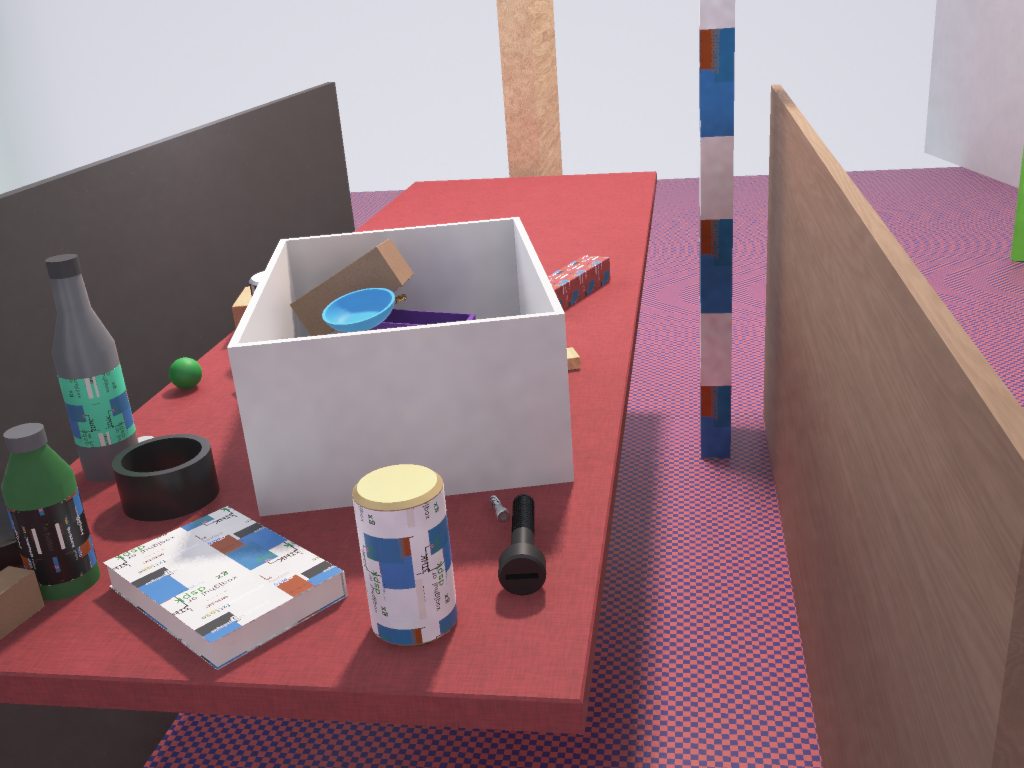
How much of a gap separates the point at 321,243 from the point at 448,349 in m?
0.417

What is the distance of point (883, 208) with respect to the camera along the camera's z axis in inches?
176.07

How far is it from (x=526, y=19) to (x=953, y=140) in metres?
3.723

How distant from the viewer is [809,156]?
1554 mm

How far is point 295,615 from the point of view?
78.0 cm

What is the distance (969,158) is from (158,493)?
506.3 cm

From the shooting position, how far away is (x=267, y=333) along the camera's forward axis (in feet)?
3.431

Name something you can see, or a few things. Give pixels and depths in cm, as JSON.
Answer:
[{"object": "bottle", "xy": [88, 374], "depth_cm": 99.7}, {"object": "box", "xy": [352, 279], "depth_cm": 113.2}]

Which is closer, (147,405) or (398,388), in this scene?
(398,388)

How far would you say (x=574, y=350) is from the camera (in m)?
1.251

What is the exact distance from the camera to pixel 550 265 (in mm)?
1677

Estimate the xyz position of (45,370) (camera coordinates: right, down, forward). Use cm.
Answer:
(-61.4, -1.8, 132.1)

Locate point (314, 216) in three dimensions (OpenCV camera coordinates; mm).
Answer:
(-448, -380, 2275)

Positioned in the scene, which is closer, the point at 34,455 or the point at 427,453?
the point at 34,455

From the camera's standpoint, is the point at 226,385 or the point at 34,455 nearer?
the point at 34,455

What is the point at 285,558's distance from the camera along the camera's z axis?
0.826 metres

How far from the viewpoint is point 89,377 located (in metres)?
0.998

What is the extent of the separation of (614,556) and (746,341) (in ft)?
4.157
